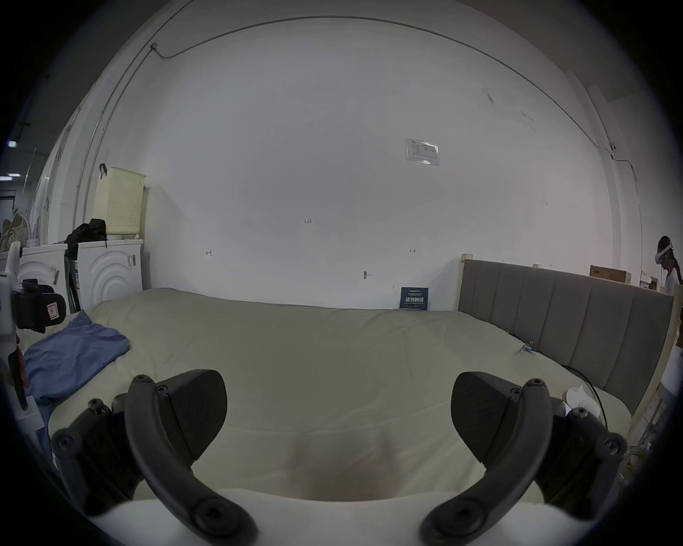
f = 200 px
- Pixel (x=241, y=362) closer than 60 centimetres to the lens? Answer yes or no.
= Yes
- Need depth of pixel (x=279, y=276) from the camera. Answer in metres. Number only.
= 1.113
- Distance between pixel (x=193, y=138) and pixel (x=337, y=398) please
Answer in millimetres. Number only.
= 1709
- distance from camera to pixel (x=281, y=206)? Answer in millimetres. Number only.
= 1066
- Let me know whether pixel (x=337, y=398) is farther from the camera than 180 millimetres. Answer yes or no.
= Yes
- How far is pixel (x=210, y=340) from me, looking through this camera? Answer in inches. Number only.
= 21.7
